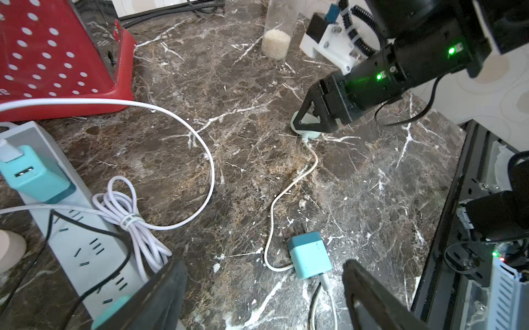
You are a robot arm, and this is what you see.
L/R of the blocky teal charger located at [311, 254] w.r.t. gripper:
right
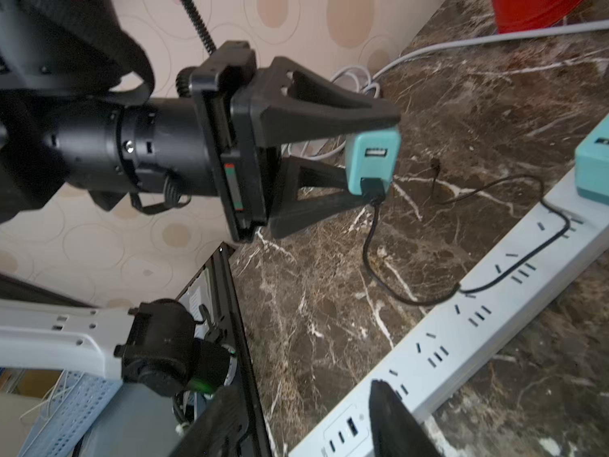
L/R of the teal charger located at [372, 147] w.r.t. gripper:
right
